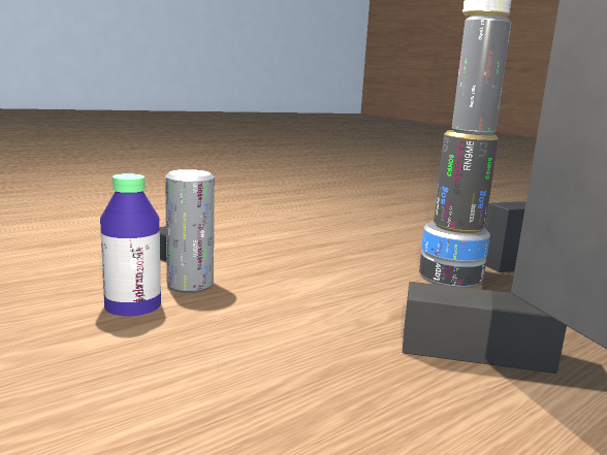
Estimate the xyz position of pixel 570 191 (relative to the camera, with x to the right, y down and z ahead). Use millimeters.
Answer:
(150, -20, 303)

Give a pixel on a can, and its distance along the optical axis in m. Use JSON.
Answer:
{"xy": [455, 245], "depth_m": 0.669}

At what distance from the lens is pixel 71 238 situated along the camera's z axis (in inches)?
31.78

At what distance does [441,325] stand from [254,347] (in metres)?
0.17

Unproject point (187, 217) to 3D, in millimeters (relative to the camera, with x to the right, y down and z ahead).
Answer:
(-126, -11, 607)

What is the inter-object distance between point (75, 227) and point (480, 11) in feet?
2.13

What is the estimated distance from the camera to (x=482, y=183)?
0.66 metres

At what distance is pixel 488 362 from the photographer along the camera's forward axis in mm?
501

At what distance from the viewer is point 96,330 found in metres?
0.54

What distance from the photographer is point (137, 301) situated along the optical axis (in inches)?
22.36

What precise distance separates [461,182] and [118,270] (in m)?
0.40

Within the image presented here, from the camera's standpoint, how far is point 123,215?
546 mm

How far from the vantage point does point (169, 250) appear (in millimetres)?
625

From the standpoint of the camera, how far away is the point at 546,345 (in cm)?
48.5

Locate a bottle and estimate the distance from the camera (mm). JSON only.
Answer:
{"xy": [130, 250], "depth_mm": 551}

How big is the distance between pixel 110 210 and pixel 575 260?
1.388 ft
